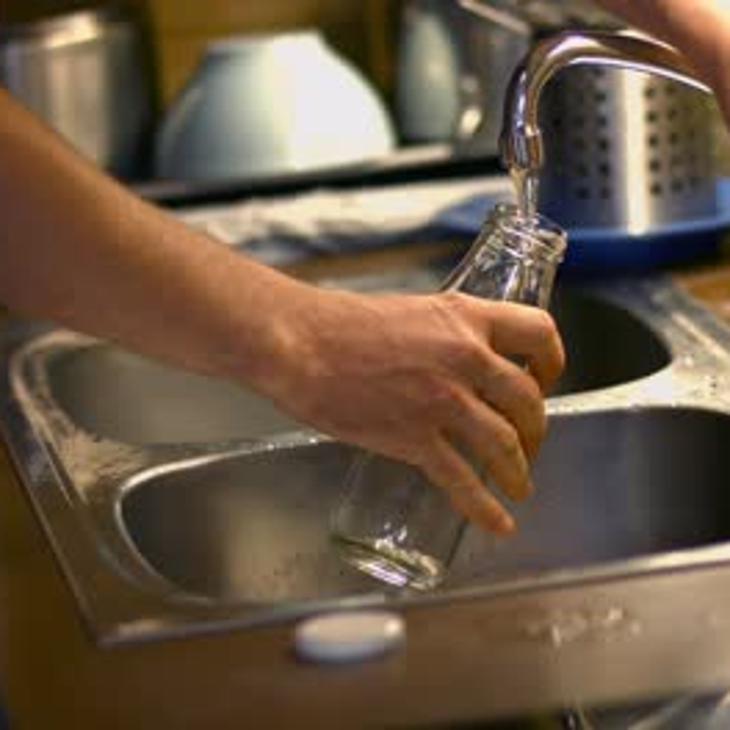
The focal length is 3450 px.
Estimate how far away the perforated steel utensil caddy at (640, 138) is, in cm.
210.4
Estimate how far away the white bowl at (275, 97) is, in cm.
260.0
